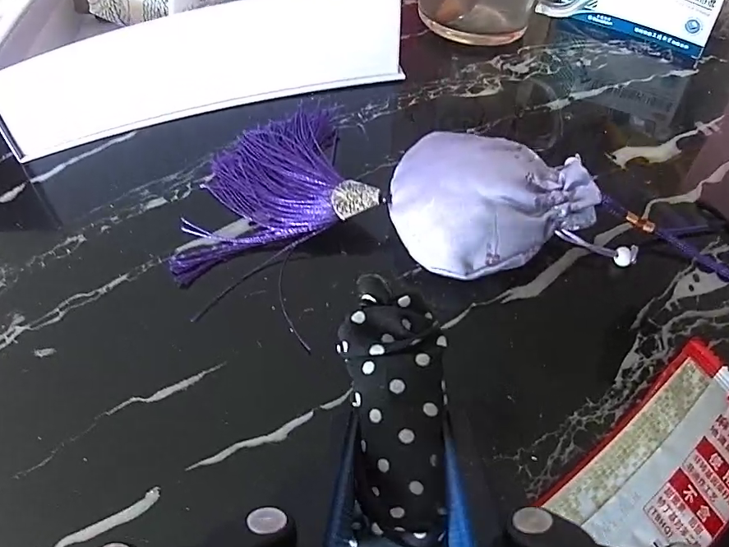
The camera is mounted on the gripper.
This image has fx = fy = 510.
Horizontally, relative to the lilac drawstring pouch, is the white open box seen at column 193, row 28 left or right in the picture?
left
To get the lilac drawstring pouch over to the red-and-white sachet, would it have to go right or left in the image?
right
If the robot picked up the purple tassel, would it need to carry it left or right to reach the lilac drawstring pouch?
right
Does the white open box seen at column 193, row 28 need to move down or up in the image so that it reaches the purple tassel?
down
